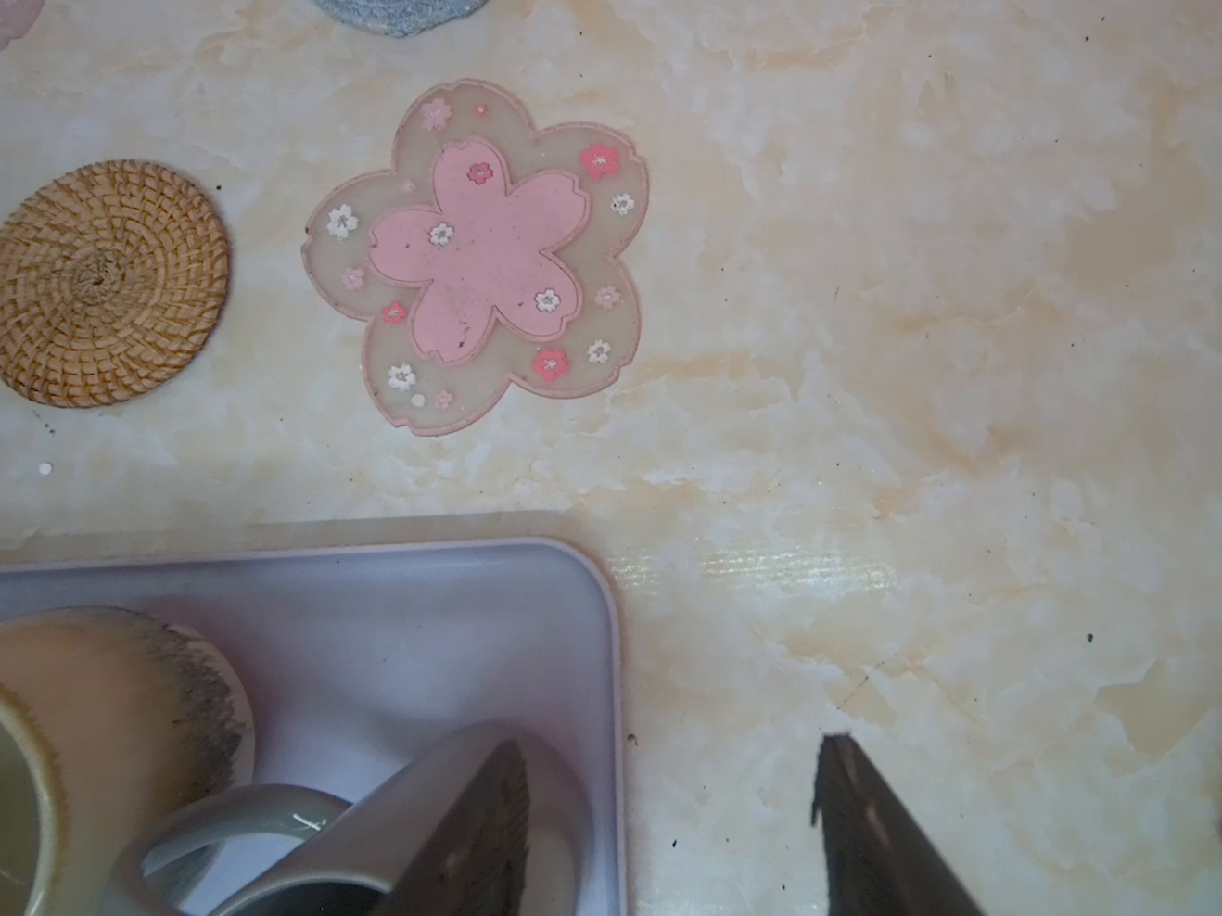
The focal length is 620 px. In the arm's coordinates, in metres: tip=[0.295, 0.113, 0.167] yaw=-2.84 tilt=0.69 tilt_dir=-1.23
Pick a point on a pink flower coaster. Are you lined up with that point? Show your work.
Pink flower coaster: at (462, 248)
Where the gripper would land if lowered straight down: (679, 648)
Gap right in the image ≈ -0.095 m
Gap up in the image ≈ 0.160 m
Image right, in the arm's axes = (cos(yaw), sin(yaw)) = (cos(-2.84), sin(-2.84)) = (-0.955, -0.297)
Image up, in the arm's axes = (-sin(yaw), cos(yaw)) = (0.297, -0.955)
Move = gap right × image right + gap up × image up = -0.095 × (-0.955, -0.297) + 0.160 × (0.297, -0.955) = (0.138, -0.125) m
Goal = tip + move = (0.295, 0.113) + (0.138, -0.125) = (0.433, -0.012) m
Distance to move = √(0.138² + (-0.125)²) = 0.186 m
Lined up (within 0.02 m)? 0.186 ≥ 0.02, so no
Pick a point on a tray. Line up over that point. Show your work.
Tray: at (381, 645)
Where the gripper would land if lowered straight down: (679, 648)
Gap right in the image ≈ -0.117 m
Gap up in the image ≈ 0.002 m
Image right, in the arm's axes = (cos(yaw), sin(yaw)) = (cos(-2.84), sin(-2.84)) = (-0.955, -0.297)
Image up, in the arm's axes = (-sin(yaw), cos(yaw)) = (0.297, -0.955)
Move = gap right × image right + gap up × image up = -0.117 × (-0.955, -0.297) + 0.002 × (0.297, -0.955) = (0.112, 0.033) m
Goal = tip + move = (0.295, 0.113) + (0.112, 0.033) = (0.407, 0.146) m
Distance to move = √(0.112² + 0.033²) = 0.117 m
Lined up to begin with (within 0.02 m)? 0.117 ≥ 0.02, so no
